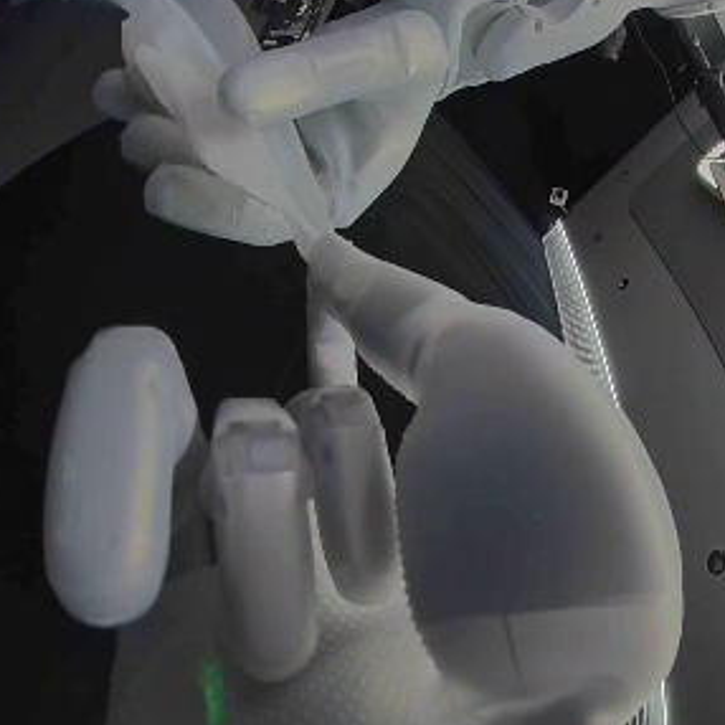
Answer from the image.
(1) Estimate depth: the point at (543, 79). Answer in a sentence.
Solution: The distance from the camera to the point at (543, 79) is 209 centimetres.
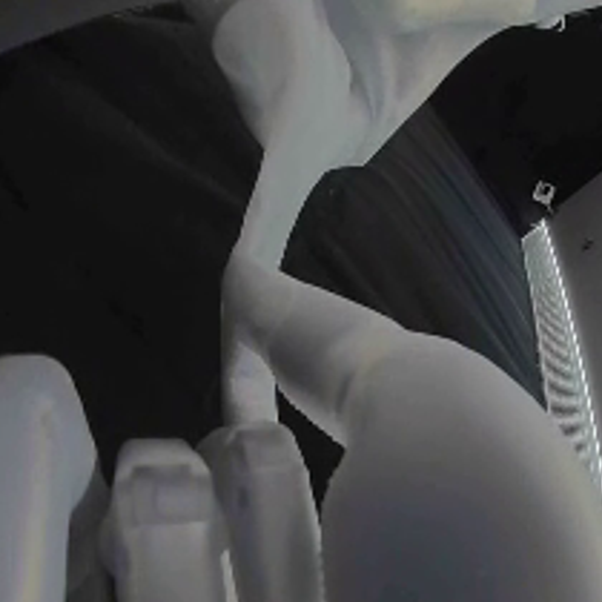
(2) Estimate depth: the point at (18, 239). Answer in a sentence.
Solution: The distance from the camera to the point at (18, 239) is 46 centimetres.
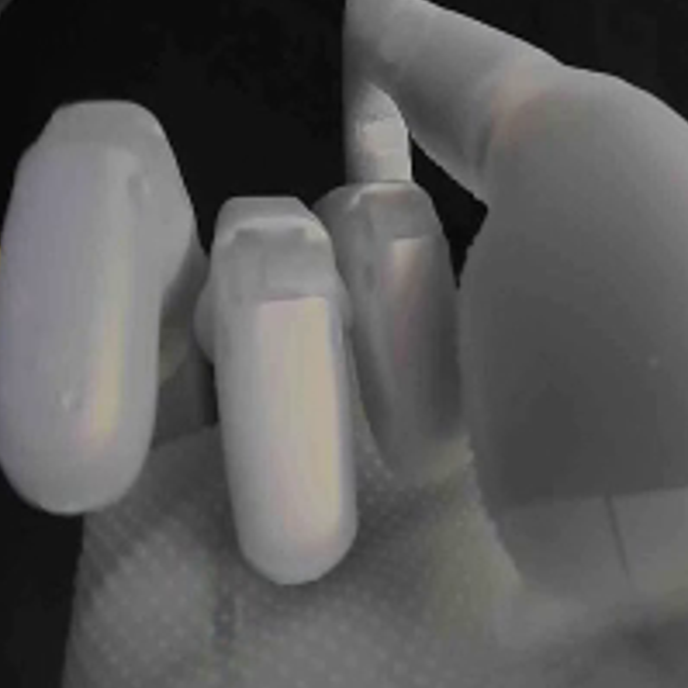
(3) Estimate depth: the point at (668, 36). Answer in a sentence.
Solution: The distance from the camera to the point at (668, 36) is 56 centimetres.
